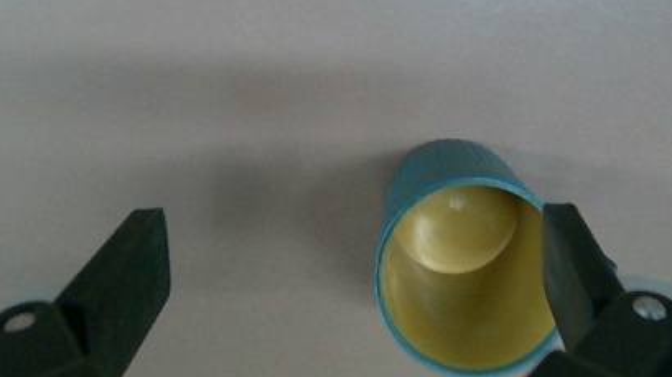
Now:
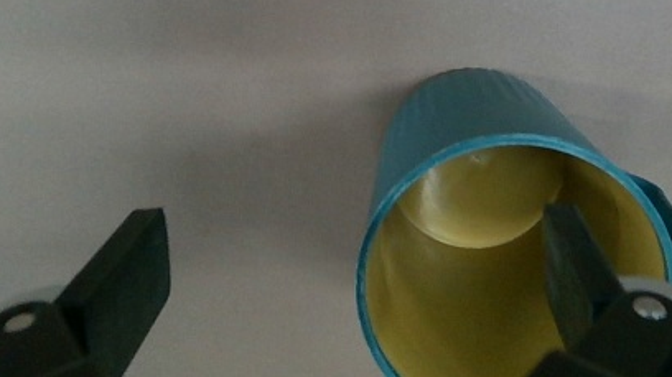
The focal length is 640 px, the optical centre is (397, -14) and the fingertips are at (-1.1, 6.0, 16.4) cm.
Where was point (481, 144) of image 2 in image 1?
[460, 183]
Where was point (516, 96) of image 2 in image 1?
[481, 155]
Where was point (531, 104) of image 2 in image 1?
[492, 161]
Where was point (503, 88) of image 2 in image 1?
[472, 150]
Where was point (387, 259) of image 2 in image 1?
[394, 274]
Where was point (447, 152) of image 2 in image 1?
[434, 188]
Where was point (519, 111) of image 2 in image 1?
[485, 163]
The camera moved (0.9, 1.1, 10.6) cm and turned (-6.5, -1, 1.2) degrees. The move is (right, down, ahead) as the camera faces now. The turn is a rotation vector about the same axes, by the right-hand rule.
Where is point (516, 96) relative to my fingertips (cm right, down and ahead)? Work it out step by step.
In image 1: (481, 155)
Lens distortion: small, but the shift is too small to rely on once the turn is undone
Estimated depth ≈ 21.2 cm
Right of the camera = (x - centre x) · depth / focal length = (516 - 397) · 21.2 / 640 = 3.9 cm
Down from the camera = (y - centre y) · depth / focal length = (96 - (-14)) · 21.2 / 640 = 3.6 cm
From the fingertips = (right, down, depth) - fingertips = (3.9, 3.6, 21.2) - (-1.1, 6.0, 16.4) = (5.0, -2.4, 4.8) cm
Is that point where the fingertips would close? no
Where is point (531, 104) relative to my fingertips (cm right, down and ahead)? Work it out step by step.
In image 1: (492, 161)
Lens distortion: small
With the camera's turn undone = (492, 161) rotated by (6.5, 1, -1.2) degrees = (504, 83)
Parallax in x = 504 - 531 = -27 px
Pixels from centre = 504 - 397 = 107 px
Depth = (focal length · move right - pixels from centre · move ahead) / parallax = (640 · 0.9 - 107 · 10.6) / (-27) = (576 - 1134.2) / (-27) = -558.2 / (-27) = 20.7 cm
Right of the camera = (x - centre x) · depth / focal length = (531 - 397) · 20.7 / 640 = 4.3 cm
Down from the camera = (y - centre y) · depth / focal length = (104 - (-14)) · 20.7 / 640 = 3.8 cm
From the fingertips = (right, down, depth) - fingertips = (4.3, 3.8, 20.7) - (-1.1, 6.0, 16.4) = (5.4, -2.2, 4.3) cm
Is that point where the fingertips would close? no
